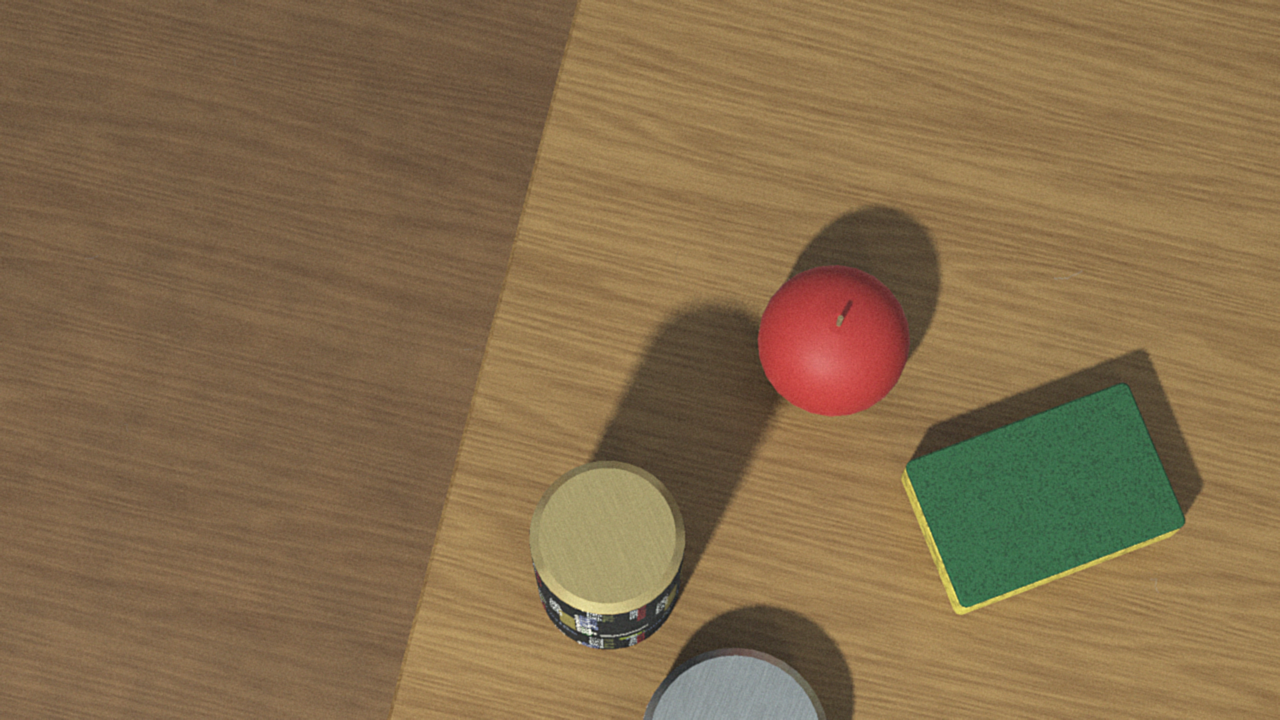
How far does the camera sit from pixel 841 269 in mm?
1276

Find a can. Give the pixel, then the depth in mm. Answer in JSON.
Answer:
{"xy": [607, 554], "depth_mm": 1174}

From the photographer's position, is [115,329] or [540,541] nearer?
[540,541]

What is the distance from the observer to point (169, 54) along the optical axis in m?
2.239

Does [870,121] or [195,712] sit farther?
[195,712]

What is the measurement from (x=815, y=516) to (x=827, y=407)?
0.060 metres

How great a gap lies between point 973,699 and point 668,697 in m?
0.145

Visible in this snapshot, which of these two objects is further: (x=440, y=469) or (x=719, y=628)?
(x=440, y=469)

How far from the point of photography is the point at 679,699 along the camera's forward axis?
4.089 ft

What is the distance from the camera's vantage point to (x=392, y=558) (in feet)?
7.037

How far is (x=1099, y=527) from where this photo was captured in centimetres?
127.2

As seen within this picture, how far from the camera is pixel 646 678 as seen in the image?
4.211 ft

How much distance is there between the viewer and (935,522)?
4.175ft

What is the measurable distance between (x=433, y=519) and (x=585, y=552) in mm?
989

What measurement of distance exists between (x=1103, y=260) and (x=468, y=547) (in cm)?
33.2

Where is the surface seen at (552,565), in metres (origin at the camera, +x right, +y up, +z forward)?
(-0.037, -0.087, 1.172)

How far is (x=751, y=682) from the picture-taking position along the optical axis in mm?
1248

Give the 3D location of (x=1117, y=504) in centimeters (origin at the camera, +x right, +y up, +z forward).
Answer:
(21.9, -6.6, 127.5)
